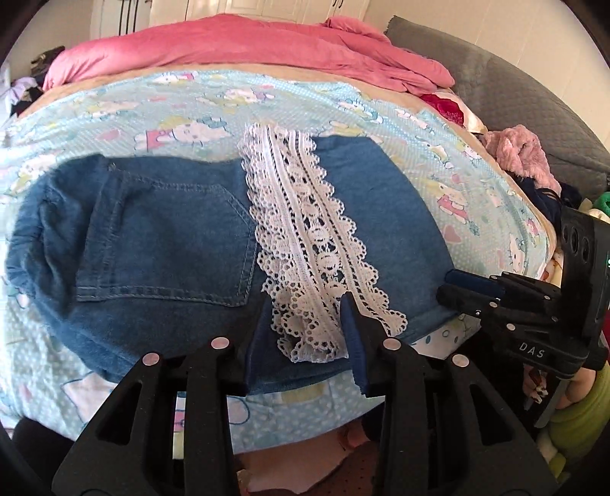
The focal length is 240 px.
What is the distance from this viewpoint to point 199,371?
2.37 inches

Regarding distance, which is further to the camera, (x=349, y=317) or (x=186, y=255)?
(x=186, y=255)

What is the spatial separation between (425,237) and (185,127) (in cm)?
30.1

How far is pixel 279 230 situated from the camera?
152mm

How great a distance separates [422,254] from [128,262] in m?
0.215

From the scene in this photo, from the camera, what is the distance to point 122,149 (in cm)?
19.3

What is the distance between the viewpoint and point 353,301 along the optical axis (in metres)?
0.111

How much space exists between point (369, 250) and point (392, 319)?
54mm

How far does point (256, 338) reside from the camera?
8.2cm

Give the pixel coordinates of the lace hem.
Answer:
(305, 237)

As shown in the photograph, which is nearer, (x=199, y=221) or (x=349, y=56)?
(x=199, y=221)

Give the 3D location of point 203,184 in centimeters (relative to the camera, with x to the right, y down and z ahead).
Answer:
(-8.1, -4.7, 17.3)

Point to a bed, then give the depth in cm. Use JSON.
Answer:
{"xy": [419, 126], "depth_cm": 49.2}

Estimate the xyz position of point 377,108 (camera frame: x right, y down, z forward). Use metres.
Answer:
(0.171, -0.318, 0.468)

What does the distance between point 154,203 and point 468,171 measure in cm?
55.5

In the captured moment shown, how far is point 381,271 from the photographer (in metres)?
0.160

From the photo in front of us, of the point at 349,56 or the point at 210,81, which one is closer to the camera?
the point at 210,81

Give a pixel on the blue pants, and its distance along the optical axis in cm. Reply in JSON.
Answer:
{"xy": [160, 244], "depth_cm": 12.5}

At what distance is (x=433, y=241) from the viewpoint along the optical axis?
0.200 meters

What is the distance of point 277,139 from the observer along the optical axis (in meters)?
0.201
